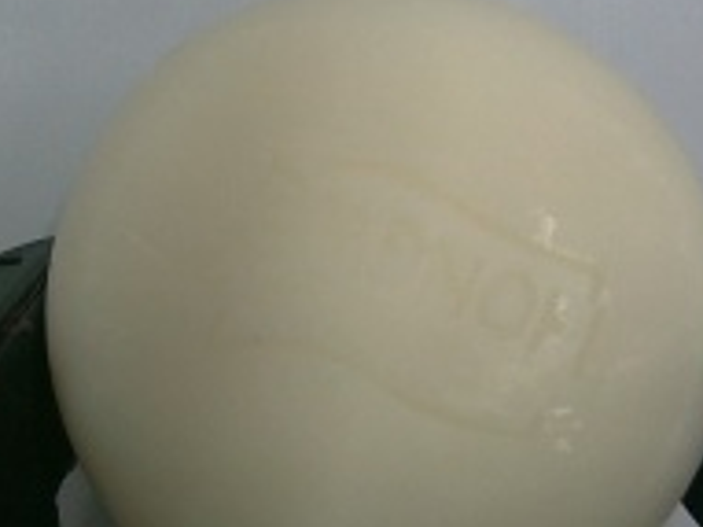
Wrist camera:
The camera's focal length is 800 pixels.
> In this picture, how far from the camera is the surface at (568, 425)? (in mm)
65 mm
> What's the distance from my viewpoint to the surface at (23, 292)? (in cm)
7.9 cm
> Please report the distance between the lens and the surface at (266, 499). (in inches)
2.6 in
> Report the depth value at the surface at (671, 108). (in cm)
11.7 cm
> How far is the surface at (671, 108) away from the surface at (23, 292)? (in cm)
9.1 cm
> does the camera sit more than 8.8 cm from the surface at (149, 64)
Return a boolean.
true
